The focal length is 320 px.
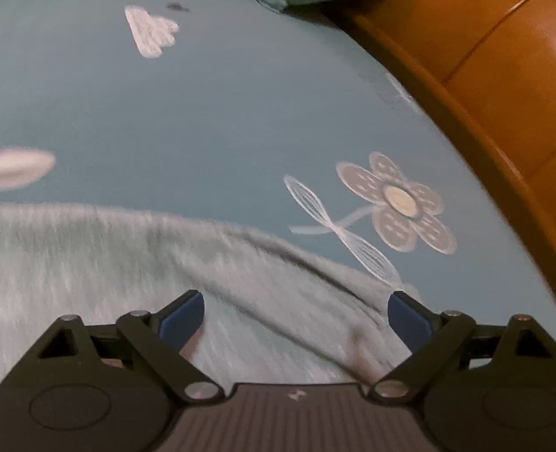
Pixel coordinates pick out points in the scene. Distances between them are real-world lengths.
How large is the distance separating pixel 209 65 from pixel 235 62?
0.042 meters

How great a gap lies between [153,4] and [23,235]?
389 millimetres

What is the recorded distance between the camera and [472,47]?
46.8 centimetres

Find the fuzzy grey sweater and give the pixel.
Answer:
(83, 281)

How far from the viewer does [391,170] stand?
1.192 ft

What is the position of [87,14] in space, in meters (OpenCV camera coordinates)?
(-0.240, -0.255, 0.280)

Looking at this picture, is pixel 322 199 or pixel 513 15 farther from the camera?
pixel 513 15

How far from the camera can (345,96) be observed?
0.424 m

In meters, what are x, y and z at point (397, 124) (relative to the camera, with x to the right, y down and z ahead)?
(0.182, -0.156, 0.455)

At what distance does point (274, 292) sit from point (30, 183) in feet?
0.547

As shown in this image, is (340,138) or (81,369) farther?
(340,138)

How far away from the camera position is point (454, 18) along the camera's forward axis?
476mm

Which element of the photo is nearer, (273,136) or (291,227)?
(291,227)

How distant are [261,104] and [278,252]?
18.4cm

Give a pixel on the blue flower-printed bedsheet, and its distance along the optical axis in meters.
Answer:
(169, 99), 0.256 meters

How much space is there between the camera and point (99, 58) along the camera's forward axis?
246mm

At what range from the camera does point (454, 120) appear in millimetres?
522

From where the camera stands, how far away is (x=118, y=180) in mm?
190

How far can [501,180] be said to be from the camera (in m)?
0.476
